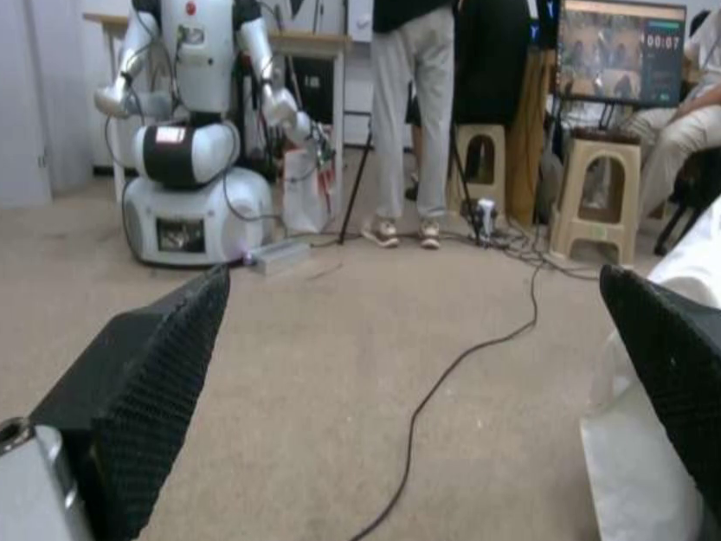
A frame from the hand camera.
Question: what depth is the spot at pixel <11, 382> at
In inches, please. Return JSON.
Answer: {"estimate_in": 41.1}

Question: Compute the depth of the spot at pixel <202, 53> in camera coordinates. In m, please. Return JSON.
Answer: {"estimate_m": 1.434}

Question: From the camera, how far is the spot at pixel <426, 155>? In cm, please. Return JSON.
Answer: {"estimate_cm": 186.6}

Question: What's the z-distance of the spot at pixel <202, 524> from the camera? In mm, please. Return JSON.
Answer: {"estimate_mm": 746}

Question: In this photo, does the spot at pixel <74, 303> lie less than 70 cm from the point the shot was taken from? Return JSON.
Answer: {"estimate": false}

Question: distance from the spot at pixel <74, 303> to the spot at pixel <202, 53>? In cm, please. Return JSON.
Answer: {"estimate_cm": 72.5}

